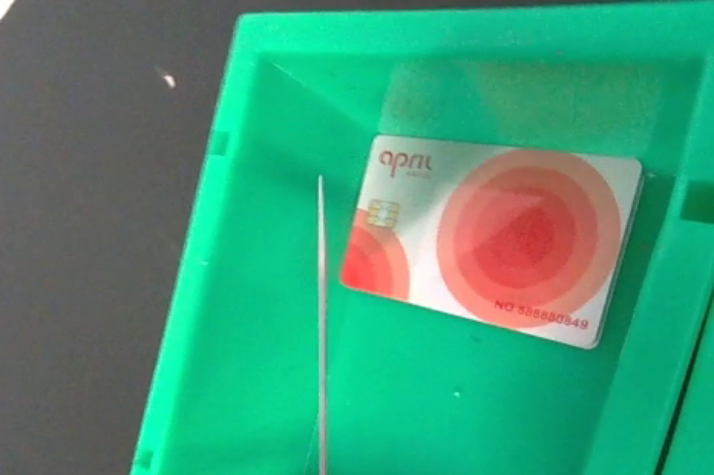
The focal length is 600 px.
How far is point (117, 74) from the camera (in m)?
0.308
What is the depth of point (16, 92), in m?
0.357
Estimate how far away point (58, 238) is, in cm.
32.3
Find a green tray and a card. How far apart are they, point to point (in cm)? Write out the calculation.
Green tray: at (498, 449), depth ≈ 18.9 cm
Card: at (504, 238), depth ≈ 18.5 cm
Gap in the image plane ≈ 6.6 cm
Depth gap = 18.9 - 18.5 = 0.4 cm
Total distance = √(gap in the image plane² + depth gap²) = √(6.6² + 0.4²) = 6.6 cm
